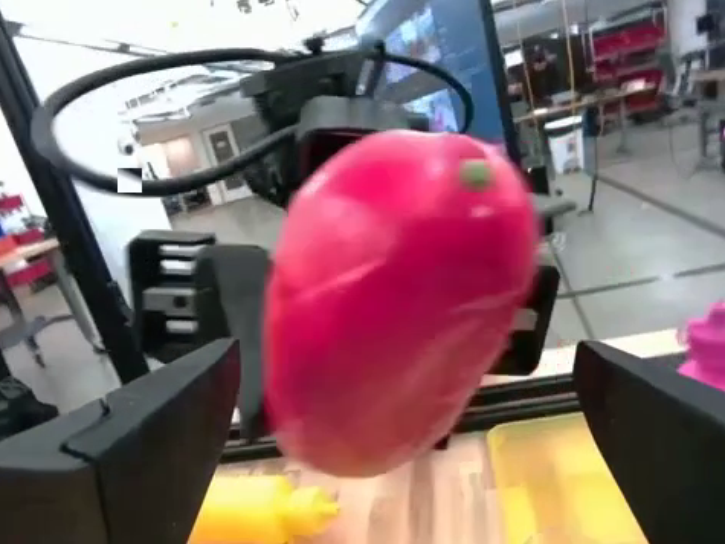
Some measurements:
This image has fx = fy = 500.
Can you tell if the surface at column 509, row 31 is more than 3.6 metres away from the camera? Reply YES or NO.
YES
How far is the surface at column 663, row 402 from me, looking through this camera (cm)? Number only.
7.8
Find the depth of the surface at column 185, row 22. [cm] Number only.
463.0
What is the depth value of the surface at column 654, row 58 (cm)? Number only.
532.8
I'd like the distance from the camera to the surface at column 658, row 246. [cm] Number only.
331.5
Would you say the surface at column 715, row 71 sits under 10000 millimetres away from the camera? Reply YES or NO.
YES
